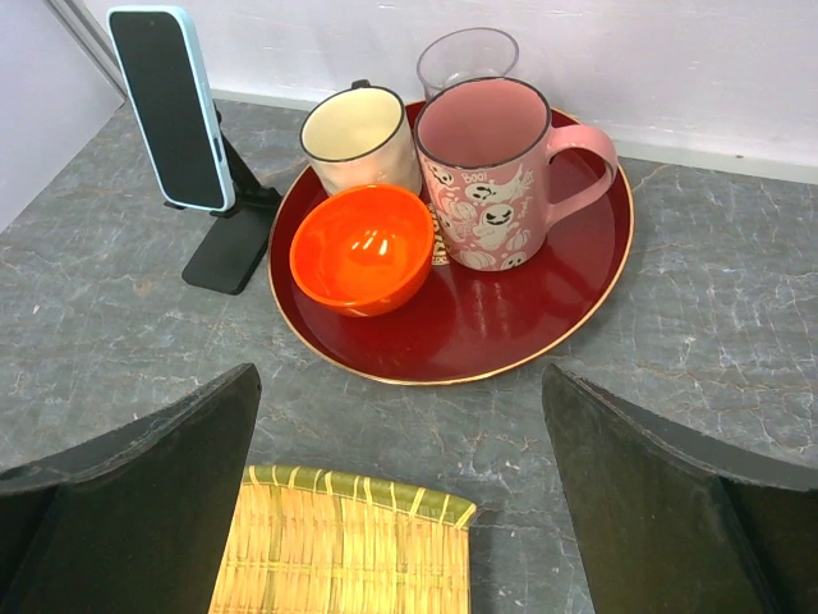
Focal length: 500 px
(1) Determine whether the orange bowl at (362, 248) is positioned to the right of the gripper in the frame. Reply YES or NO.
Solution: NO
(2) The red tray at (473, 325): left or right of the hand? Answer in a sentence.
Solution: From the hand's current position, the red tray at (473, 325) is to the right.
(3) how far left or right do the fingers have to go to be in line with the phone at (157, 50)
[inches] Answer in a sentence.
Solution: The lateral offset of the phone at (157, 50) from the gripper fingertips is 6.9 inches left.
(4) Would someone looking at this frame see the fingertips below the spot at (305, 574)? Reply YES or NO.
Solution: NO.
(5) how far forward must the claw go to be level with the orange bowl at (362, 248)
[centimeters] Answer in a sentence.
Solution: Projected onto the approach axis, the distance from the fingertips to the orange bowl at (362, 248) comes to 21.5 centimeters.
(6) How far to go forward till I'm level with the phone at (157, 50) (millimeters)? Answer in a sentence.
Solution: Ignoring sideways offset, the phone at (157, 50) is ahead of the fingertips along the gripper's axis by 290 millimeters.
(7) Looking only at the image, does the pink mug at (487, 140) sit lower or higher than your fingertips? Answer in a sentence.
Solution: In the image, the pink mug at (487, 140) appears higher than the fingertips.
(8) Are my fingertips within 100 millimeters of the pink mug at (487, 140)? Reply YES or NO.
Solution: NO
